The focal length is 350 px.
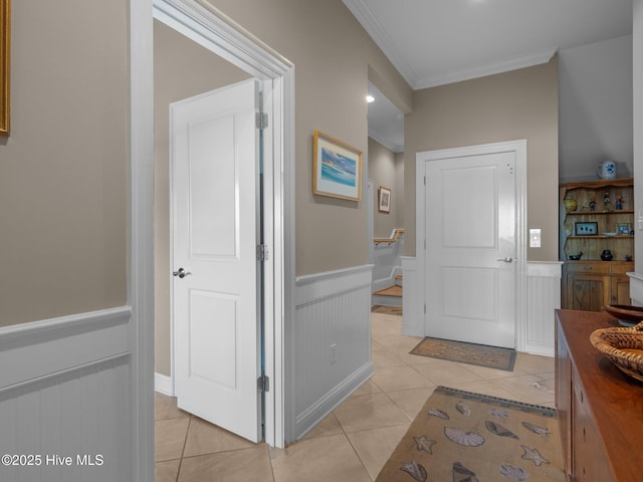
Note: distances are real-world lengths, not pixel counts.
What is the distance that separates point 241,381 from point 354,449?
710 mm

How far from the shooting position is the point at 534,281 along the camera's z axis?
341 centimetres

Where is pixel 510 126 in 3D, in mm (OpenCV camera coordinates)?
(1872, -1137, 3492)

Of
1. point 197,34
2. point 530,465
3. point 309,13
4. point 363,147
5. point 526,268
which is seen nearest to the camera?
point 197,34

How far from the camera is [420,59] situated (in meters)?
3.44

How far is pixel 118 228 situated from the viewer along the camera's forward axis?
1.09m

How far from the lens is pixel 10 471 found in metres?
0.87

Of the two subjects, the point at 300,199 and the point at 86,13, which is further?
the point at 300,199

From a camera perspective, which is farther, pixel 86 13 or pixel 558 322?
pixel 558 322

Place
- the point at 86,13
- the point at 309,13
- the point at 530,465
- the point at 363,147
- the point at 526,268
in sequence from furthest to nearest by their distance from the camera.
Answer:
the point at 526,268
the point at 363,147
the point at 309,13
the point at 530,465
the point at 86,13

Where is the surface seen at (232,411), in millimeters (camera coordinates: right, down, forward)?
(-510, 976, 2025)

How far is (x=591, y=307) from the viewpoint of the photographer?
12.1 feet

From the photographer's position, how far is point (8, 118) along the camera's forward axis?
86cm

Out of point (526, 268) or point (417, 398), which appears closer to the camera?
point (417, 398)

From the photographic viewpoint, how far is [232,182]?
78.9 inches

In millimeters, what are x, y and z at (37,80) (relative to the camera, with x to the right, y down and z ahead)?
(-738, -417, 919)

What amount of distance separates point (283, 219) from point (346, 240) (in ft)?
2.47

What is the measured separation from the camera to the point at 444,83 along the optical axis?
3799 millimetres

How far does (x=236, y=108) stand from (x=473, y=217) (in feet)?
8.83

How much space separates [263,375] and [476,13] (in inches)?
119

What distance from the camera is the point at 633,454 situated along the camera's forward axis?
21.5 inches

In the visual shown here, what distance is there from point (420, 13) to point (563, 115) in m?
1.94

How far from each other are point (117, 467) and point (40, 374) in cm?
41
